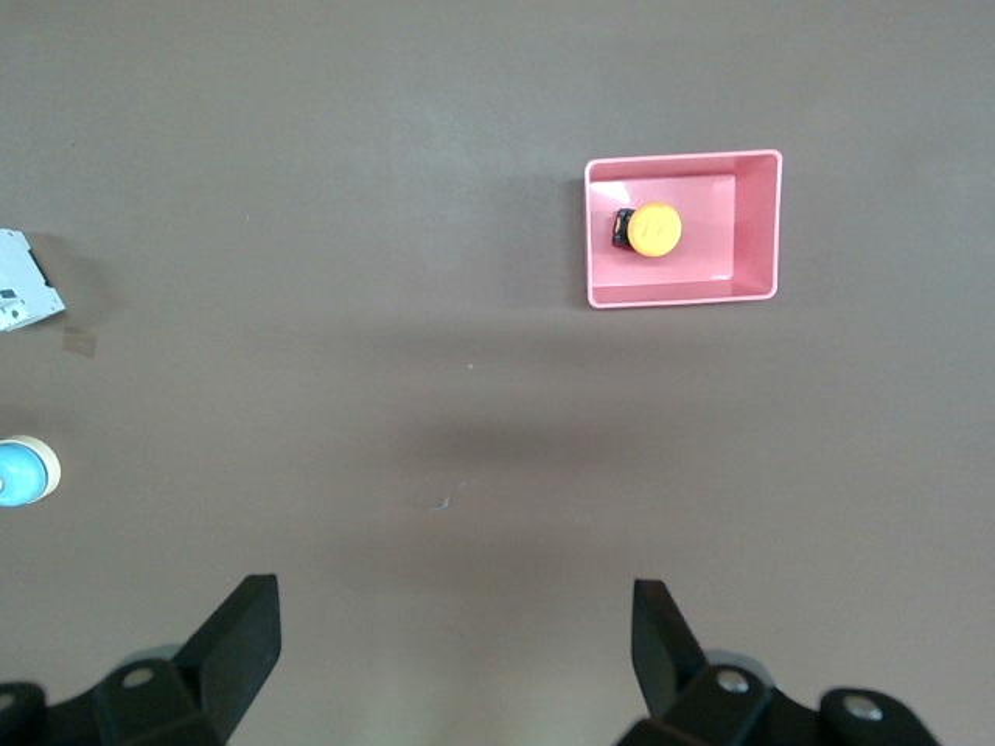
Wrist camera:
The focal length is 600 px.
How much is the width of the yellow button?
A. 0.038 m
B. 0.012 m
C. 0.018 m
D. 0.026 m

A

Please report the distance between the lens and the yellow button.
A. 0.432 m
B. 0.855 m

A

